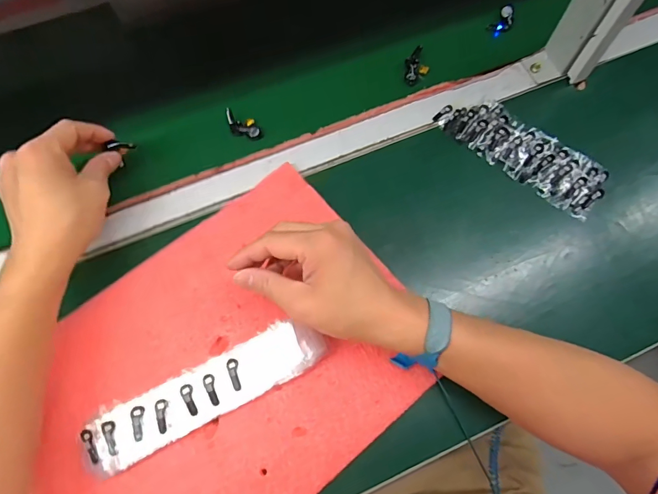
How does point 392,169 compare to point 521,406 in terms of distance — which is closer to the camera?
point 521,406

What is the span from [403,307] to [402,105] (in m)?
0.266

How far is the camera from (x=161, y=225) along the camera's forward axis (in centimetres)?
43.7

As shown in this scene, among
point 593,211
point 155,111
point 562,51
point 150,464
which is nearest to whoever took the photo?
point 150,464

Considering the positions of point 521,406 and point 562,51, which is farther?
point 562,51

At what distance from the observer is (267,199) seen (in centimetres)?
43.0

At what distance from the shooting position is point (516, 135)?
436 mm

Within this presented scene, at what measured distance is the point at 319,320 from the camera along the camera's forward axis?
31.7 cm

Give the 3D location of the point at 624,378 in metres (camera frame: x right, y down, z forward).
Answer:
(0.223, 0.099, 0.302)

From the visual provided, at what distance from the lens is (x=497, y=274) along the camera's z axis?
15.89 inches

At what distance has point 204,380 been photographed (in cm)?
36.0

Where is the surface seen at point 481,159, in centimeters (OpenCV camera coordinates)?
(17.0, -9.7, 44.8)

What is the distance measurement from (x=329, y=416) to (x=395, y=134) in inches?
11.95

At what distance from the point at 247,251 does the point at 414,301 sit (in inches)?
5.54

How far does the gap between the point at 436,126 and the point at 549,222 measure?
0.162 m

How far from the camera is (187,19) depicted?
54.3cm

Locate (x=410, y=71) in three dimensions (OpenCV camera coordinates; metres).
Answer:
(0.099, -0.212, 0.487)

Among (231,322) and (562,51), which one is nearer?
(231,322)

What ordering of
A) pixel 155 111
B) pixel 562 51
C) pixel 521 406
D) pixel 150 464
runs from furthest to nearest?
pixel 155 111
pixel 562 51
pixel 150 464
pixel 521 406

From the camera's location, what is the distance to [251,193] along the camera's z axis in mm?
436

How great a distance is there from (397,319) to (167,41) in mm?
482

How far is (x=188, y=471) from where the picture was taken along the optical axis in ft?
1.160

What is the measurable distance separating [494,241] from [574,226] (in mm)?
86
